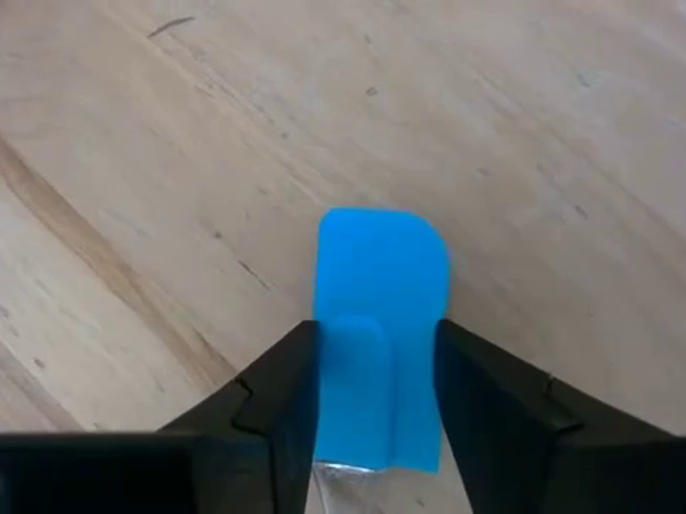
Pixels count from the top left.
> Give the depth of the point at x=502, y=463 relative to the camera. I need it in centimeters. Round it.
7cm.
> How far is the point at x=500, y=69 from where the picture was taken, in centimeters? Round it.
12cm.
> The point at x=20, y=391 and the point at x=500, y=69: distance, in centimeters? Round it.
16cm.
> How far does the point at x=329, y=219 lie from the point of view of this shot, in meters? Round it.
0.11m.
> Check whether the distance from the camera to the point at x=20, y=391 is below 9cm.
No.
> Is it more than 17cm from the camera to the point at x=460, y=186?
No.
